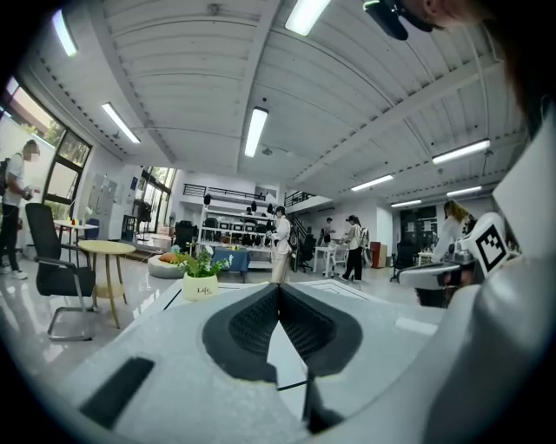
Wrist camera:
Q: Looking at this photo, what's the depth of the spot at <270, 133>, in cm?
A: About 230.3 centimeters.
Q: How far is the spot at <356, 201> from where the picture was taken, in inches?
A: About 207.4 inches.
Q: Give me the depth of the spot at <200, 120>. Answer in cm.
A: About 184.3 centimeters.
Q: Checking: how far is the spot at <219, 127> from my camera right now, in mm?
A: 2089 millimeters or so.
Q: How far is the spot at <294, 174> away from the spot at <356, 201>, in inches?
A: It comes to 128.2 inches.
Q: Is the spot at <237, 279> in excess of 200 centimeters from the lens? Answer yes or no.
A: yes
